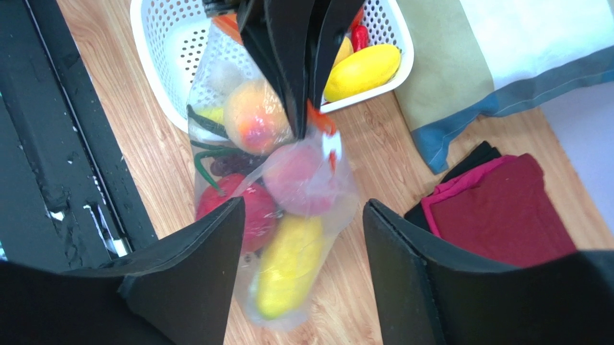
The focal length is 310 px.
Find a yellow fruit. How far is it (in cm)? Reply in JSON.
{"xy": [365, 71], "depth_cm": 41.8}
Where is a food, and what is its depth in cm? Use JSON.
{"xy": [256, 125], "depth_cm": 23.0}
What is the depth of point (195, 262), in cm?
8.4
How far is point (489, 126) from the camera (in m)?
0.557
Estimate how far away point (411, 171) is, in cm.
50.4
